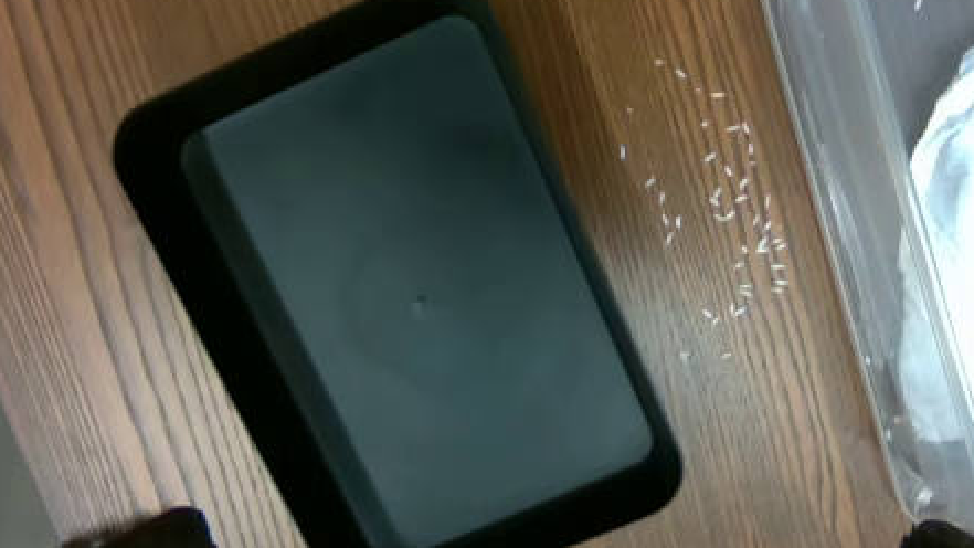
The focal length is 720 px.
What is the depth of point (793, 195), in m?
0.36
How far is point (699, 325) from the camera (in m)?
0.37
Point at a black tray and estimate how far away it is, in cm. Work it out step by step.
Location: (341, 180)
Edges: (223, 377), (576, 226)
Size in the image = √((576 - 223)² + (377 - 226)²) = 384 px
Actual size ≈ 19.2 cm
Distance = focal length · actual size / size in the image = 720 · 19.2 / 384 = 36.0 cm
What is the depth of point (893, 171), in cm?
28.1
